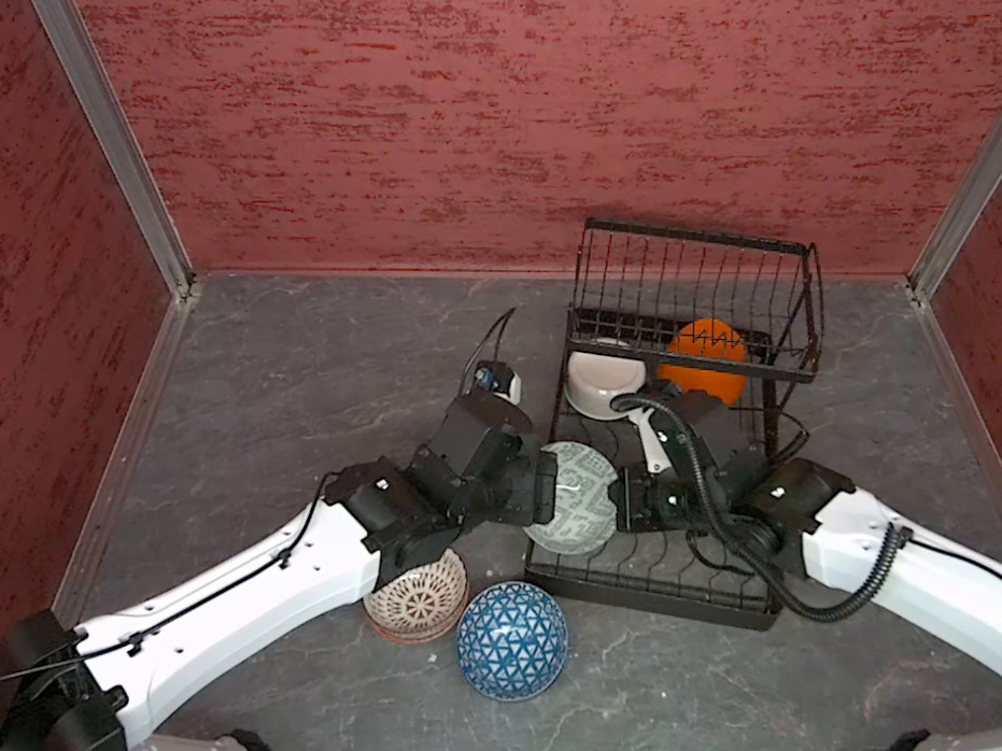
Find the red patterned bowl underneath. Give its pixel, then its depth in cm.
(396, 635), 81.1 cm
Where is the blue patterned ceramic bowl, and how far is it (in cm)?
(512, 639), 84.6 cm
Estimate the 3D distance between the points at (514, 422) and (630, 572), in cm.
39.7
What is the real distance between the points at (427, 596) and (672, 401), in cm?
38.5
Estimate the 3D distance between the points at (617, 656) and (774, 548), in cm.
34.6
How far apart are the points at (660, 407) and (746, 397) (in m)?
0.490
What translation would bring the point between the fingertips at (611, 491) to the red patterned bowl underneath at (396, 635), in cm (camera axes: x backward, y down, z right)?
3.2, 14.4, -22.8
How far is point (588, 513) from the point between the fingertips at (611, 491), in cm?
4.1
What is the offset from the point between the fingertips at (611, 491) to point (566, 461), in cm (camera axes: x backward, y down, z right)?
-2.0, -3.0, -4.8
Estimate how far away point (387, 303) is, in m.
1.206
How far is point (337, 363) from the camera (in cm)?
112.6
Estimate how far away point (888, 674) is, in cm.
85.4
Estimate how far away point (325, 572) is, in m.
0.510
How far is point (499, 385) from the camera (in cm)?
71.2
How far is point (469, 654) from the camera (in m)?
0.816
